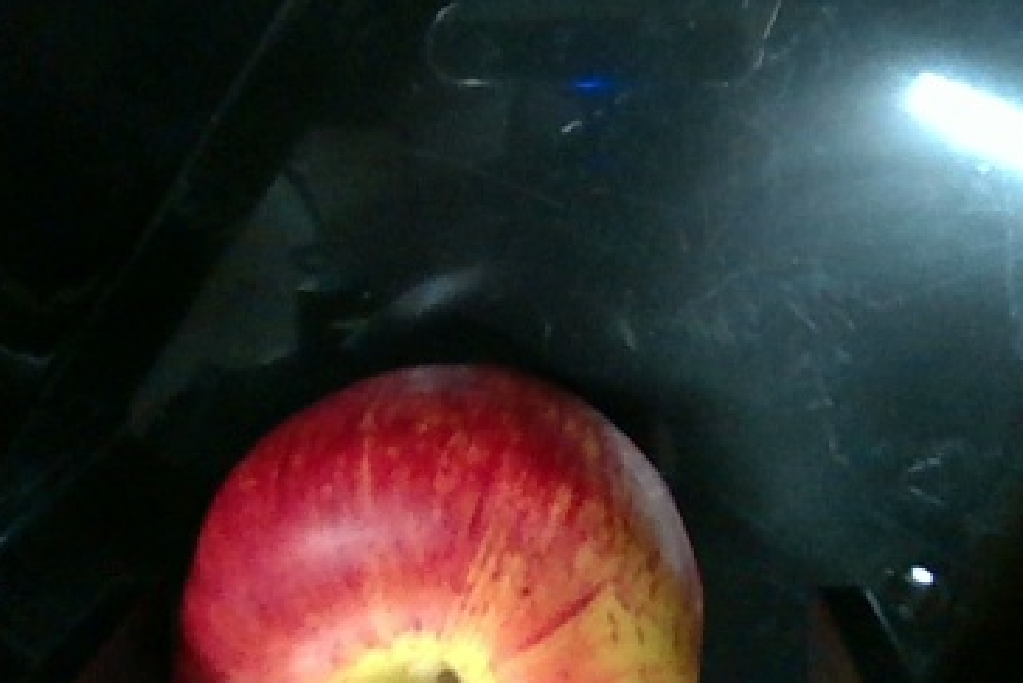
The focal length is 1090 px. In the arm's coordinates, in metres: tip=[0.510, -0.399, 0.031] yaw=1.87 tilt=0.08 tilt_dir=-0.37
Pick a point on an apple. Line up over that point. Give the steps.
Apple: pixel (445, 608)
Spot straight below the gripper: (488, 646)
Offset right in the image ≈ -0.001 m
Offset up in the image ≈ 0.022 m
Image right, in the arm's axes = (cos(yaw), sin(yaw)) = (cos(1.87), sin(1.87)) = (-0.295, 0.956)
Image up, in the arm's axes = (-sin(yaw), cos(yaw)) = (-0.956, -0.295)
Move = offset right · image right + offset up · image up = -0.001 · (-0.295, 0.956) + 0.022 · (-0.956, -0.295) = (-0.021, -0.007) m
Goal = tip + move = (0.510, -0.399) + (-0.021, -0.007) = (0.489, -0.406) m
Length of the move = √((-0.021)² + (-0.007)²) = 0.022 m
Lined up already (within 0.02 m)? 0.022 ≥ 0.02, so no
